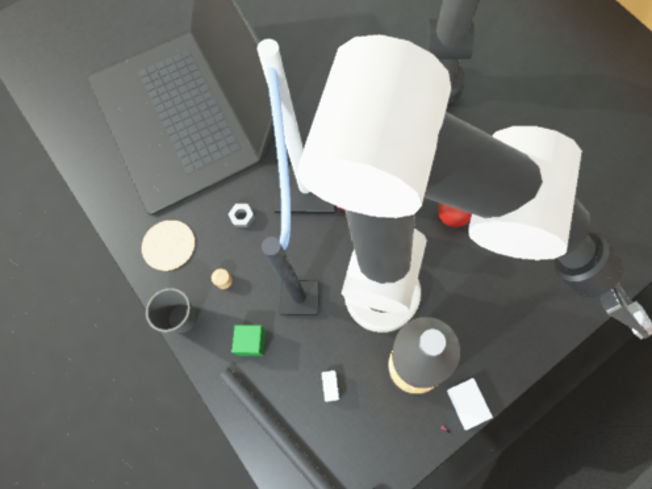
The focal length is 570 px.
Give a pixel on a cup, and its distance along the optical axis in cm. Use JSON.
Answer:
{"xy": [170, 312], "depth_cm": 103.3}

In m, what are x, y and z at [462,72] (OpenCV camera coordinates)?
(0.270, -0.342, 1.104)

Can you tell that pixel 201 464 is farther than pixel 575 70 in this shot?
Yes

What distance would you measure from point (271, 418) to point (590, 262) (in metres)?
0.566

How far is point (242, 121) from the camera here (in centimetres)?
111.2

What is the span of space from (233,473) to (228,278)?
0.865m

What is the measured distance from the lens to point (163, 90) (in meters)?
1.166

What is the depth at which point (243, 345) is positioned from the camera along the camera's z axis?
38.09 inches

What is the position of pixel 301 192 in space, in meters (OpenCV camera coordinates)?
(-0.045, -0.098, 1.074)

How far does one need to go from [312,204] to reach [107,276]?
3.435ft

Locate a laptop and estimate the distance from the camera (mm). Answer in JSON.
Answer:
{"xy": [191, 100], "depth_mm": 1154}

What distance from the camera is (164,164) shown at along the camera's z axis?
3.659ft

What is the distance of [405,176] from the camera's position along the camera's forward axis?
0.403 m

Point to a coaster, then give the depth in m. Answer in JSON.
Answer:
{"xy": [168, 245], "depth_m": 1.074}

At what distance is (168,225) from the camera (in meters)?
1.085

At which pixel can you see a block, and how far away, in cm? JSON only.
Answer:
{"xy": [249, 341], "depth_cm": 96.9}

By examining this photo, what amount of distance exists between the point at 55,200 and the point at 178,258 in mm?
1098

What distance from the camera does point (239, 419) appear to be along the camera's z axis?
97.6 cm

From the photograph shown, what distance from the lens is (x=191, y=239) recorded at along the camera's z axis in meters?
1.074
